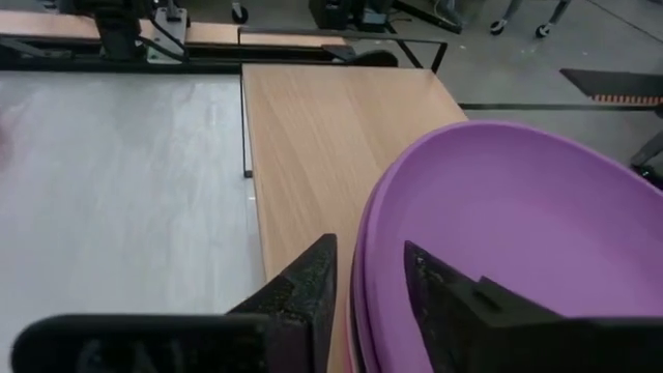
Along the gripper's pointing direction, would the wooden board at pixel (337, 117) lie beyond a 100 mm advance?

yes

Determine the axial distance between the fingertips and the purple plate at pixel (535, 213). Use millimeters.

65 mm

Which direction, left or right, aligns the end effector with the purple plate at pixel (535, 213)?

right

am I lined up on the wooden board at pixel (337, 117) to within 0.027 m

yes

